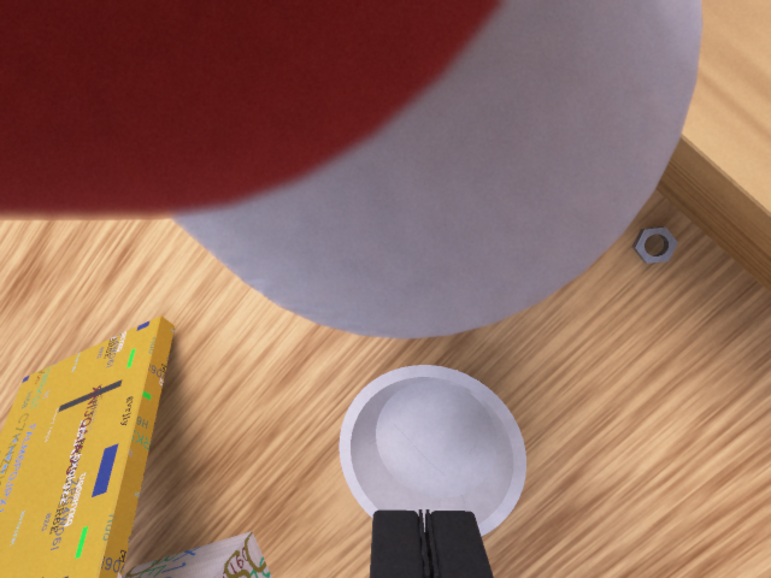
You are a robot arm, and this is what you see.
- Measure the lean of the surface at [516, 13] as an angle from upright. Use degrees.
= 24
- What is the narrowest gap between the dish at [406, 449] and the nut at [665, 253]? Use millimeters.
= 57
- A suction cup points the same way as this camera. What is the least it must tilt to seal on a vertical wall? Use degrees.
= 75
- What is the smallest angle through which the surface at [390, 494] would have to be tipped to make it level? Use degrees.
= 66
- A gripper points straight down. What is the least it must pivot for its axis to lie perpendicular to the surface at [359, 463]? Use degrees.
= 70
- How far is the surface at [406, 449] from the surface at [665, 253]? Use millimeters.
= 100
